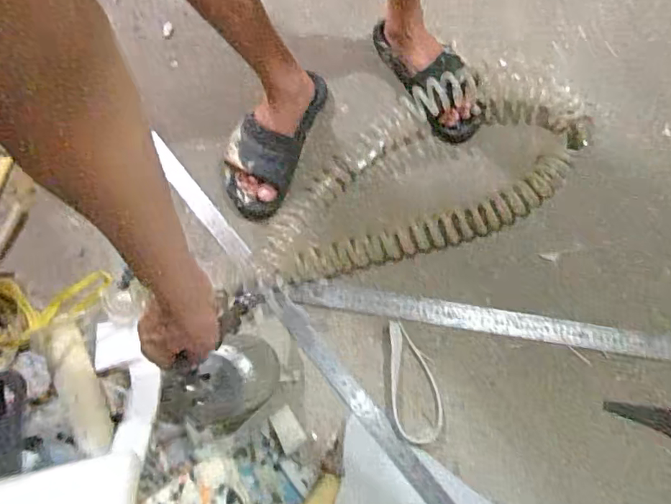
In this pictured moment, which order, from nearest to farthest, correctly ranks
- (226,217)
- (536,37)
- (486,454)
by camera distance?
(486,454)
(226,217)
(536,37)

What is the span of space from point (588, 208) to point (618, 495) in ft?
1.420

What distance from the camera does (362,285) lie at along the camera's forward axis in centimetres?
80.4

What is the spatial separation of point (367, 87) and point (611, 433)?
0.681 m

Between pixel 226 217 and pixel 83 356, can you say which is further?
pixel 226 217

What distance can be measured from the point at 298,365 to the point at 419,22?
572 millimetres

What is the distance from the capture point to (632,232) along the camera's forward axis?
0.813 metres

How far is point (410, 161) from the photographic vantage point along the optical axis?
2.841 feet

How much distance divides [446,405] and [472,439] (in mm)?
61

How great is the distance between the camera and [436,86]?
0.814 meters

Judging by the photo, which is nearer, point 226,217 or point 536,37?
point 226,217

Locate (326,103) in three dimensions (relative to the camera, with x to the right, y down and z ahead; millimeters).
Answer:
(-14, -261, 892)

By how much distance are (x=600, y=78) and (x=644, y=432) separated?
2.001 ft

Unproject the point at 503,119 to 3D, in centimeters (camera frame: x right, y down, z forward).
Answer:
(29.5, -23.4, 87.4)

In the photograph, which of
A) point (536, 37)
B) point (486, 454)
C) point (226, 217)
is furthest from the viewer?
point (536, 37)

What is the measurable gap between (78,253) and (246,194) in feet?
0.924

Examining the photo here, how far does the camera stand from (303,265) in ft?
2.578

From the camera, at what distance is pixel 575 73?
2.938ft

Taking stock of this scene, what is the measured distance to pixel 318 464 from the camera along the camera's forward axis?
28.55 inches

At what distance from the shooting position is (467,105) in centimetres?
84.8

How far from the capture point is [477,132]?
858 mm

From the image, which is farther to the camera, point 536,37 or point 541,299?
point 536,37

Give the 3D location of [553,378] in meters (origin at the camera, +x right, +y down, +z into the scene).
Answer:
(0.330, 0.191, 0.761)
